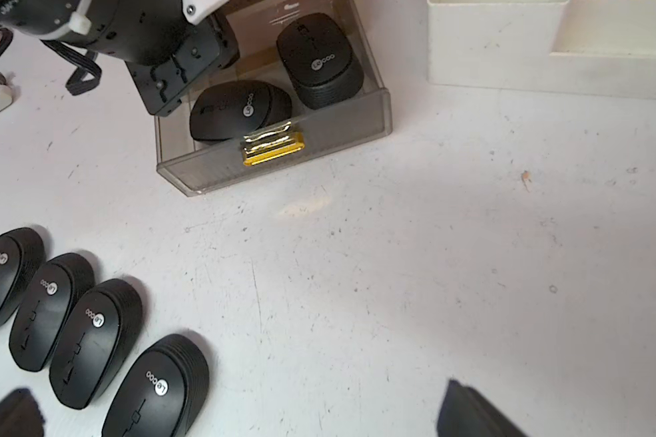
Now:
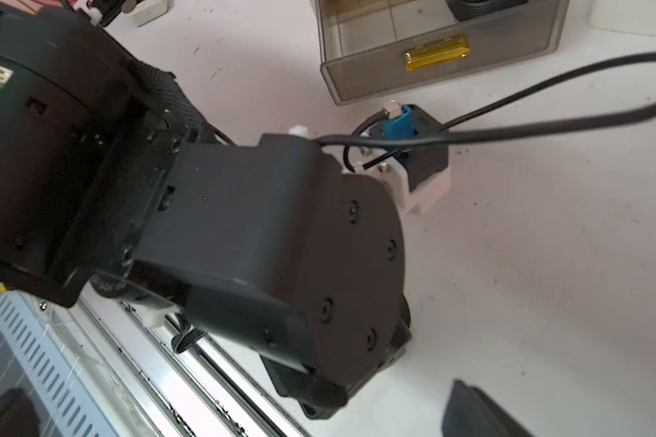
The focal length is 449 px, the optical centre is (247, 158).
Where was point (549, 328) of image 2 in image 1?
hidden
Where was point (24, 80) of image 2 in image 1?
moved
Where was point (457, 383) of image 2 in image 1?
on the gripper
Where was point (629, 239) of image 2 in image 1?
[499, 305]
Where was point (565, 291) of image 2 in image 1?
[453, 375]
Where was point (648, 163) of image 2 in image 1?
[502, 220]
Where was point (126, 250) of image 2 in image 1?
moved
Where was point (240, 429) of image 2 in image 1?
out of view
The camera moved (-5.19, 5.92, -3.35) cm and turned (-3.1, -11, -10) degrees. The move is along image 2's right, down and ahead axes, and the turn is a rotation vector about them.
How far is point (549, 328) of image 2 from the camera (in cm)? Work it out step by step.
Same point in image 1: hidden, so can't triangulate
Depth ≈ 30.2 cm
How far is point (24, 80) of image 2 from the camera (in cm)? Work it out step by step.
Same point in image 1: it moved, so can't triangulate
Depth ≈ 13.8 cm
